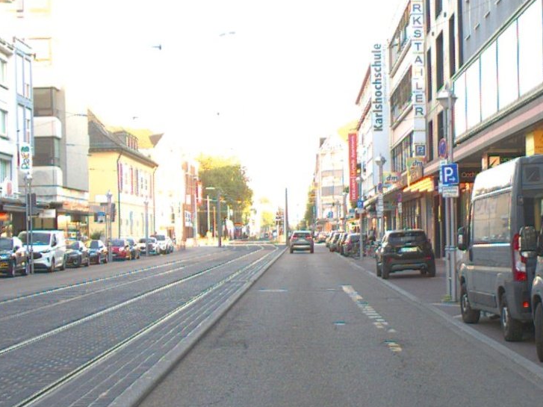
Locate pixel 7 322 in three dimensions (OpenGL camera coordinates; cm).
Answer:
(-454, -196, -2109)

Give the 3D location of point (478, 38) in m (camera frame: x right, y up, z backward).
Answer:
(7.64, 5.81, -44.23)

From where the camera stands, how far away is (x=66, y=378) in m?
12.5

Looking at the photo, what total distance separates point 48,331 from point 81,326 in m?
1.01

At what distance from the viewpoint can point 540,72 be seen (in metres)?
30.0

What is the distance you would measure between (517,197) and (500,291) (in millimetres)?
1632

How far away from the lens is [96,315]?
22.1 meters

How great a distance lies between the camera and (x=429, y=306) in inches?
971

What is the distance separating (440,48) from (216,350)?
42.4 m

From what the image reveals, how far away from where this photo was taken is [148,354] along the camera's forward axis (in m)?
14.5

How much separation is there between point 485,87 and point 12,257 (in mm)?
23136

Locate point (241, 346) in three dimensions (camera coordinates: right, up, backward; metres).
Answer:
(-0.40, -1.85, -16.34)

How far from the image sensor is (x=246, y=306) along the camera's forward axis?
975 inches

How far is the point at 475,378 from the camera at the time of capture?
12571 millimetres

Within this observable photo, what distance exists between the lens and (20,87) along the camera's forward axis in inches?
2825

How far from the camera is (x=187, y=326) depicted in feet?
61.7
